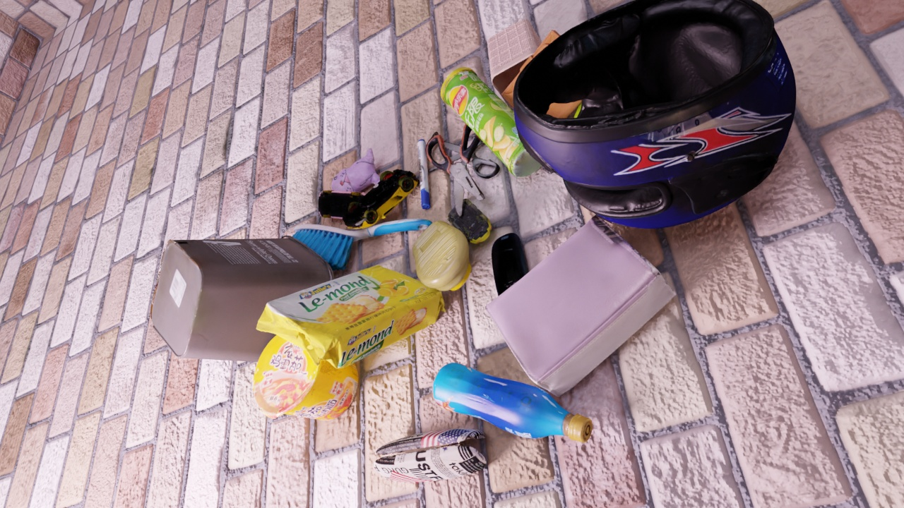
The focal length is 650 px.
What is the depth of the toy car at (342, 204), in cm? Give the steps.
Edge pixels: (318, 196), (362, 198)
Real size ≈ 8.0 cm
Apparent size = √((362 - 318)² + (198 - 196)²) = 44 px
Depth = focal length · real size / apparent size = 650 · 8.0 / 44 = 118.2 cm
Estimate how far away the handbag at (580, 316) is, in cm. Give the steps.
Edge pixels: (516, 360), (642, 256)
Real size ≈ 20.6 cm
Apparent size = √((642 - 516)² + (360 - 256)²) = 163 px
Depth = focal length · real size / apparent size = 650 · 20.6 / 163 = 82.1 cm
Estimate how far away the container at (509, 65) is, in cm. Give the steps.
Edge pixels: (528, 19), (492, 83)
Real size ≈ 12.2 cm
Apparent size = √((528 - 492)² + (83 - 19)²) = 73 px
Depth = focal length · real size / apparent size = 650 · 12.2 / 73 = 108.6 cm
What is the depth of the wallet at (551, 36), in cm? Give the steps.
Edge pixels: (552, 30), (552, 116)
Real size ≈ 13.3 cm
Apparent size = 116 - 30 = 86 px
Depth = focal length · real size / apparent size = 650 · 13.3 / 86 = 100.5 cm
